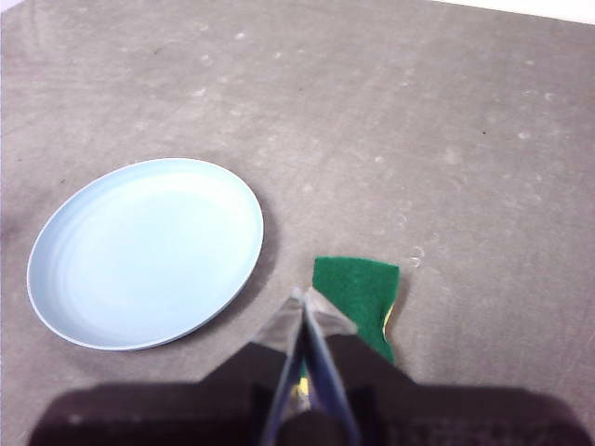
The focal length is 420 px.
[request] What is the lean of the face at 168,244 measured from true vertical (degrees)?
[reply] 89°.
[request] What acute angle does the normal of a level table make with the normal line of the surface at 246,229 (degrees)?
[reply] 31°.
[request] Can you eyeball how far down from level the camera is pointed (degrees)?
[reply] 52°.
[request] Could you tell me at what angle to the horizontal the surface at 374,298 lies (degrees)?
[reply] 10°.
